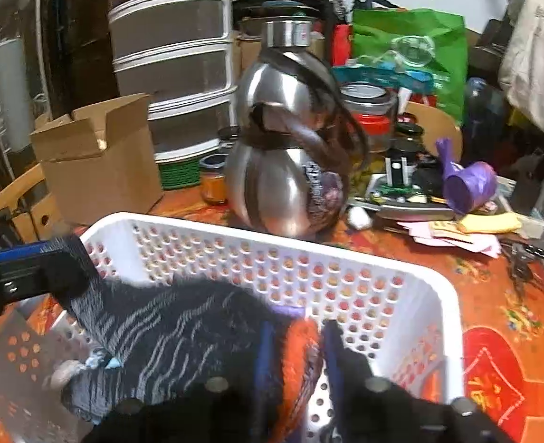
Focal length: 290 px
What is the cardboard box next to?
It is next to the stack of grey containers, behind the white basket.
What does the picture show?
A gripper reaches toward dark ribbed fabric in a white perforated basket on a cluttered table.
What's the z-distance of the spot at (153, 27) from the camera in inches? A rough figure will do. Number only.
15
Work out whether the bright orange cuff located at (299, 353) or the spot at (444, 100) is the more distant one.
spot at (444, 100)
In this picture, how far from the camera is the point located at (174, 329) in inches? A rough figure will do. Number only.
5
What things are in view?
In view are a white basket, dark fabric, a cardboard box, a shiny metal flask, stacked containers, jars, a green bag and parts of a gripper.
